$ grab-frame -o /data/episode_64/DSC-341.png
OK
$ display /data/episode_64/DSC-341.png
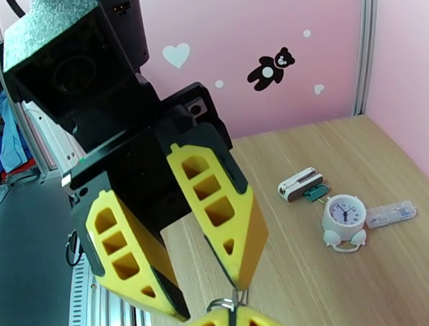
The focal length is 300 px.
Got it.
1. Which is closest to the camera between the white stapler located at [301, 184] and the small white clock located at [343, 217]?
small white clock
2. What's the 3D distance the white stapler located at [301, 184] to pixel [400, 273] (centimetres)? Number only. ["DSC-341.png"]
28.5
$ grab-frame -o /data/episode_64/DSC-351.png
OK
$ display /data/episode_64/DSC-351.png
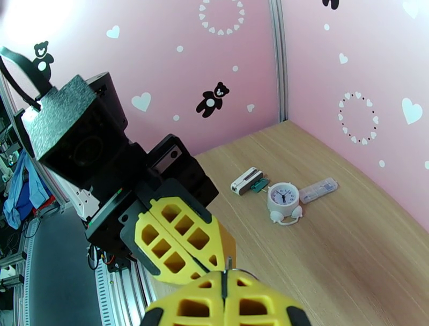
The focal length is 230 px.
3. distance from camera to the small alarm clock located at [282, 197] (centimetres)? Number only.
58.0
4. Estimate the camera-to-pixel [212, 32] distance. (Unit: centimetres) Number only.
69.2
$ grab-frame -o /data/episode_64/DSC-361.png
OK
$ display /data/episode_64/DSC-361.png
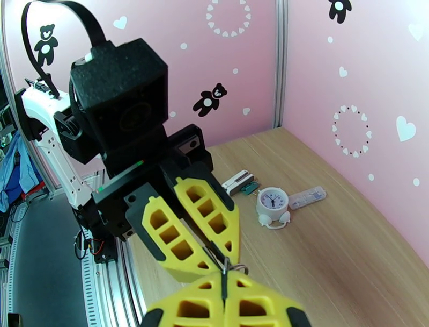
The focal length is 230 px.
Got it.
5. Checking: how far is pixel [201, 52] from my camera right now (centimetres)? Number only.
72.3
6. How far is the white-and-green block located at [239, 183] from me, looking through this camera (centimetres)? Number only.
66.4
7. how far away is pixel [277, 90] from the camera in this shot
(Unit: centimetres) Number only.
92.1
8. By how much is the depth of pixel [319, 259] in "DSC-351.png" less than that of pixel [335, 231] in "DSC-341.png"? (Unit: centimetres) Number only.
6.9
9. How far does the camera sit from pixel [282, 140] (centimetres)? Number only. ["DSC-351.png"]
82.6
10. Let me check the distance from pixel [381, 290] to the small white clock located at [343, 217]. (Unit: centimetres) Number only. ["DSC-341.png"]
16.6
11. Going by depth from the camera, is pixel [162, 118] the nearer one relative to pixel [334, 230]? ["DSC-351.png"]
No.
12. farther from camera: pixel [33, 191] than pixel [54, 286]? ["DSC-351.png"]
Yes.
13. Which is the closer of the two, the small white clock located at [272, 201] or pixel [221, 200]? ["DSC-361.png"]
pixel [221, 200]
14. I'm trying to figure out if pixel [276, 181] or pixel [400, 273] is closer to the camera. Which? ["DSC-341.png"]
pixel [400, 273]
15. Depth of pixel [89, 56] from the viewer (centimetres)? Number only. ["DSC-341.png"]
9.8
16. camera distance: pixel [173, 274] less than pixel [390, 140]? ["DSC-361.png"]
Yes.
